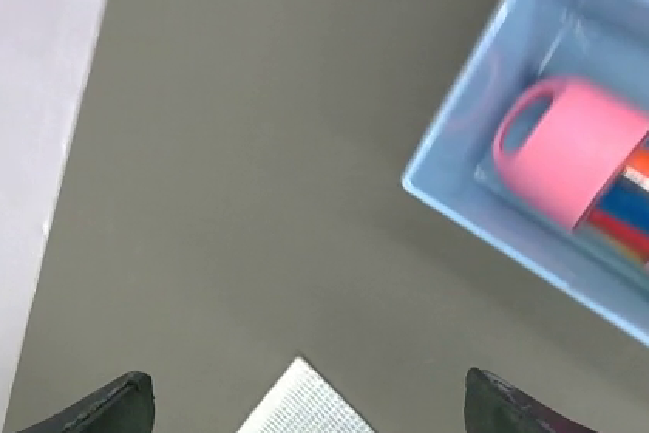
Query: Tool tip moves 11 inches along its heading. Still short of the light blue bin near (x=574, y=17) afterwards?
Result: No
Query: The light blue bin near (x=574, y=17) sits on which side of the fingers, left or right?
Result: Right, that's it.
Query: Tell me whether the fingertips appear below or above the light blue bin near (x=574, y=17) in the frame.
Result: The fingertips appear below the light blue bin near (x=574, y=17) in the frame.
